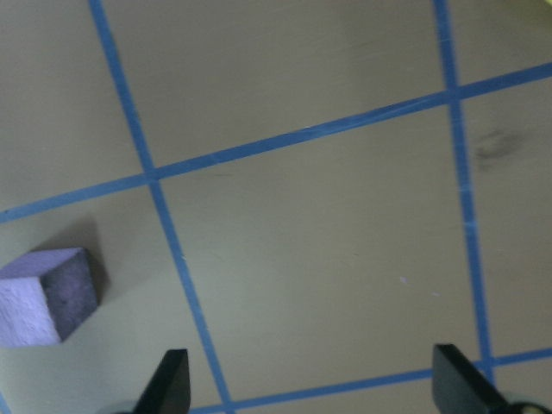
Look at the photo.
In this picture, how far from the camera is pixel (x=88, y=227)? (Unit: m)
It's about 0.359 m away.
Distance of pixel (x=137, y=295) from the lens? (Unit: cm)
Estimated at 37.5 cm.
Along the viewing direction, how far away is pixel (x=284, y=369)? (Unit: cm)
The camera is 38.7 cm from pixel (x=284, y=369).
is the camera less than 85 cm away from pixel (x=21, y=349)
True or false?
True
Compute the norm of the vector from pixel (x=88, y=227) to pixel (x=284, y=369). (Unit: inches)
It's about 8.9 in.
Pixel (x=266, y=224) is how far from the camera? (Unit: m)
Somewhere near 0.347 m.
